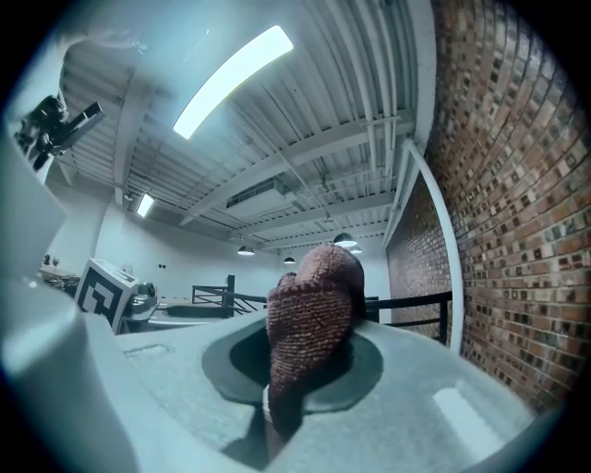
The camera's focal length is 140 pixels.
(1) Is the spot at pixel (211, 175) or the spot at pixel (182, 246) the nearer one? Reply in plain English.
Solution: The spot at pixel (211, 175) is closest.
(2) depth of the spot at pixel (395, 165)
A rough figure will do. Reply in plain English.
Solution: The spot at pixel (395, 165) sits about 1.7m away.
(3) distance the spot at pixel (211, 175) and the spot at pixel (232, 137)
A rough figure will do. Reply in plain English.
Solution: About 1.0m apart.
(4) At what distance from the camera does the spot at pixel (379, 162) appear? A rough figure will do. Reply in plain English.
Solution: 1.8m or so.
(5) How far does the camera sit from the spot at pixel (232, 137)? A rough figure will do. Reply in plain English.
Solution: The camera is 1.6m from the spot at pixel (232, 137).
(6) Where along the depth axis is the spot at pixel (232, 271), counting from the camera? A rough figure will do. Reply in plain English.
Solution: Its depth is about 5.0m.
